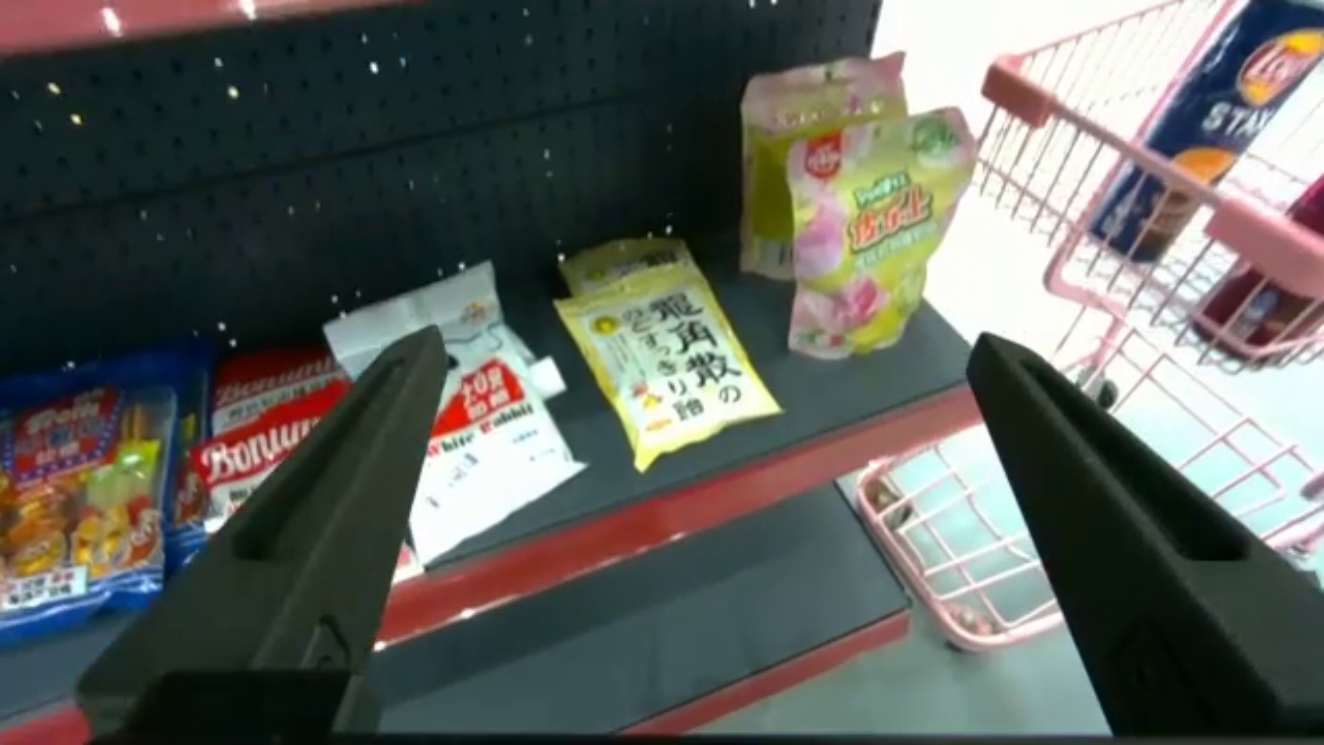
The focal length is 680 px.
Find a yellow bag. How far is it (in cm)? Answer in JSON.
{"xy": [650, 330], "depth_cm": 59.1}
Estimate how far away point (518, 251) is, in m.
0.66
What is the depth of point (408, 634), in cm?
49.0
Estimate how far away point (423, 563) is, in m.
0.48
